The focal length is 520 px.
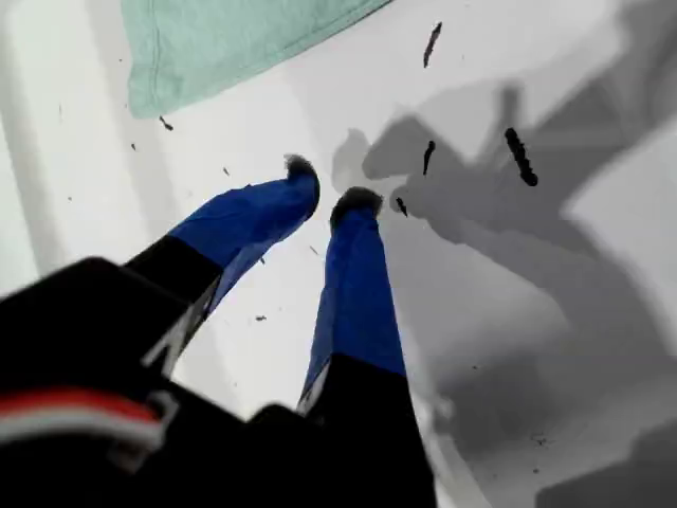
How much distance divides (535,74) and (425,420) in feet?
0.405

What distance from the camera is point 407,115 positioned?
6.59 inches

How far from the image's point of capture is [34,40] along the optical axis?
31.8 cm

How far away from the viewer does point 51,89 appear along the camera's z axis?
1.048 ft

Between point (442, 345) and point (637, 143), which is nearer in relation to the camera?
point (637, 143)

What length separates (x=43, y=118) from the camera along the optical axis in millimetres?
336

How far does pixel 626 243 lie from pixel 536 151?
0.034 metres

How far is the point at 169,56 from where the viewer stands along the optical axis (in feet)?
0.778

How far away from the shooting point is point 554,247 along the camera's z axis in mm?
148

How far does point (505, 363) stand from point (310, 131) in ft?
0.351

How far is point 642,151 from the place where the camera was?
5.05 inches

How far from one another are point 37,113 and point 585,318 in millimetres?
344

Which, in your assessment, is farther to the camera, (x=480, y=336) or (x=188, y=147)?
(x=188, y=147)

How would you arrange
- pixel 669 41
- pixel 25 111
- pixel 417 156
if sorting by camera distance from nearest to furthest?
1. pixel 669 41
2. pixel 417 156
3. pixel 25 111

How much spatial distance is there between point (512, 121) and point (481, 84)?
1.4cm

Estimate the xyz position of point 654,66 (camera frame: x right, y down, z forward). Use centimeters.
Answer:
(7.4, -4.4, 12.2)

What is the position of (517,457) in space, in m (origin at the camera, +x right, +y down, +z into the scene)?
(0.060, 0.067, 0.172)

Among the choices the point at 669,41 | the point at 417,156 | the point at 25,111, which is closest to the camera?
the point at 669,41

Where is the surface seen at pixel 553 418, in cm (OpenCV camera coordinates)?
(6.7, 5.1, 16.1)

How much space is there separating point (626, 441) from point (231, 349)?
0.179 metres

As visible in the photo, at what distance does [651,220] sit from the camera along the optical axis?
0.429 ft

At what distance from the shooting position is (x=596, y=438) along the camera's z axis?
15.4cm
